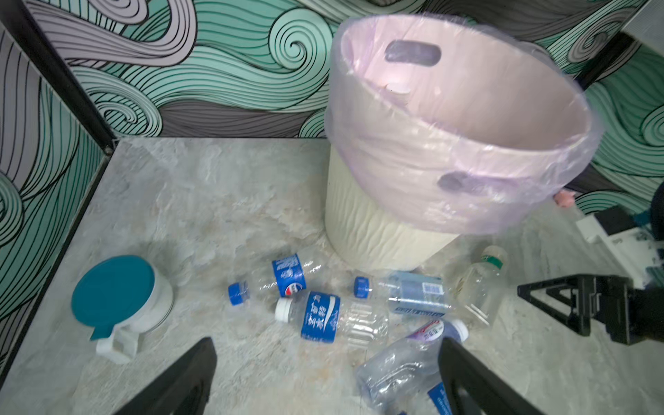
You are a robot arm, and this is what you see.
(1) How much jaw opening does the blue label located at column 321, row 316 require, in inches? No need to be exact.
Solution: My estimate is 2 in.
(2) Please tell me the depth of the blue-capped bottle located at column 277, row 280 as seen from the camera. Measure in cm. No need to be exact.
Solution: I'd say 35 cm.
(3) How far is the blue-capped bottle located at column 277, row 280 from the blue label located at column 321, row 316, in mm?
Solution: That's roughly 81 mm.
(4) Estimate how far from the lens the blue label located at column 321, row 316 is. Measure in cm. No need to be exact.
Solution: It's about 32 cm away.
